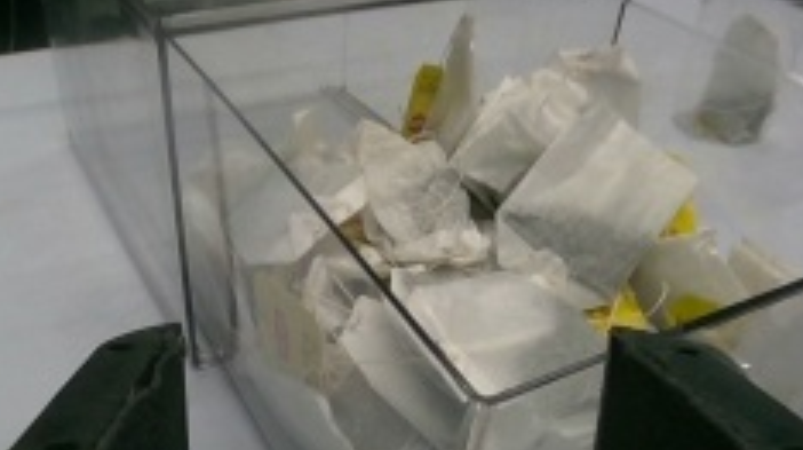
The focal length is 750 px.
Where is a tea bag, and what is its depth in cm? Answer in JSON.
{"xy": [598, 197], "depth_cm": 20.6}
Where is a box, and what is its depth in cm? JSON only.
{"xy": [410, 358], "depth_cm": 11.7}
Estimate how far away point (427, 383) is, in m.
0.12
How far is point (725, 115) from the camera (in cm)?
22.2
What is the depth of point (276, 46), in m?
0.20
